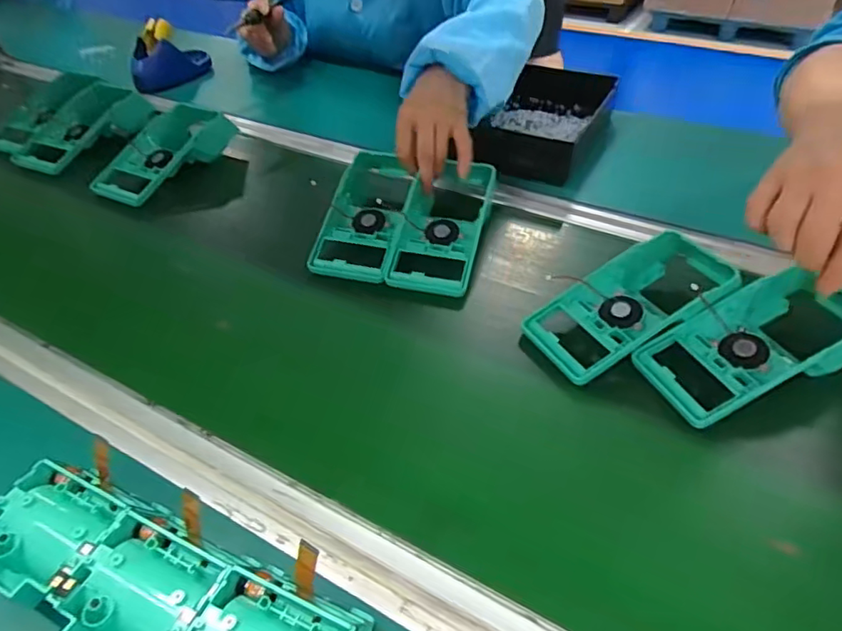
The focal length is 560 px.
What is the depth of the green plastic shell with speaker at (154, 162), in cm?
71.1
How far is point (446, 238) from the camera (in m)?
0.56
